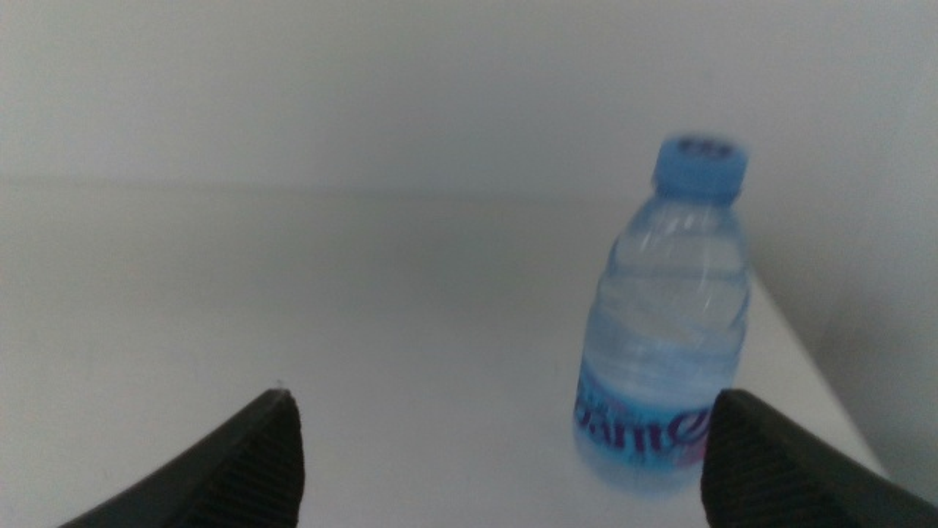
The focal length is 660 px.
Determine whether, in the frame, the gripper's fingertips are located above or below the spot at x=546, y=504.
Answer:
above
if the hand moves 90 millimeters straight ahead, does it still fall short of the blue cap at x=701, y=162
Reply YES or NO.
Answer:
YES
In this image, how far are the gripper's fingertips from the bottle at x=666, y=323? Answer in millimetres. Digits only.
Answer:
157
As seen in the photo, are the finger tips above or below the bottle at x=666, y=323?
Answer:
below
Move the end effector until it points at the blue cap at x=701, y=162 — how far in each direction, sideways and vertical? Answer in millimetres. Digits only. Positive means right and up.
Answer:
74, 24
